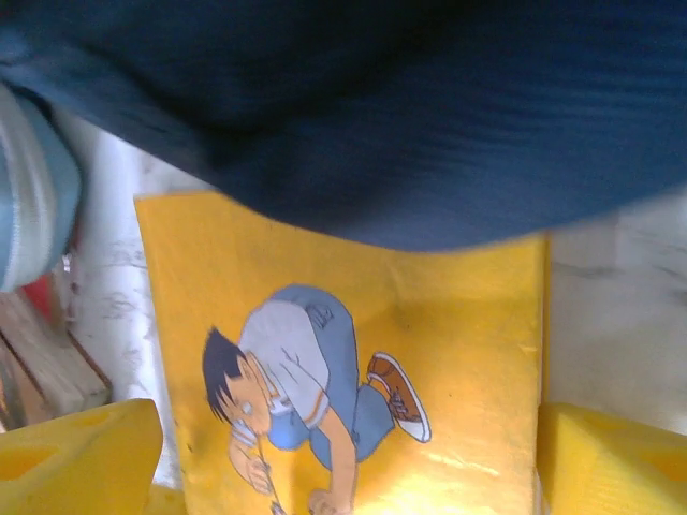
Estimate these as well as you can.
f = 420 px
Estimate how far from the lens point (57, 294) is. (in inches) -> Around 9.5 in.
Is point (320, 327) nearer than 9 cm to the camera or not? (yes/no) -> No
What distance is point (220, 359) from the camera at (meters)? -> About 0.146 m from the camera.
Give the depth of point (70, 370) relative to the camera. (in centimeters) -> I'd say 22.9 cm.
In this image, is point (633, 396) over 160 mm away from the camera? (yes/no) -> No
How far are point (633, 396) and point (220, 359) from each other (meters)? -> ~0.119 m
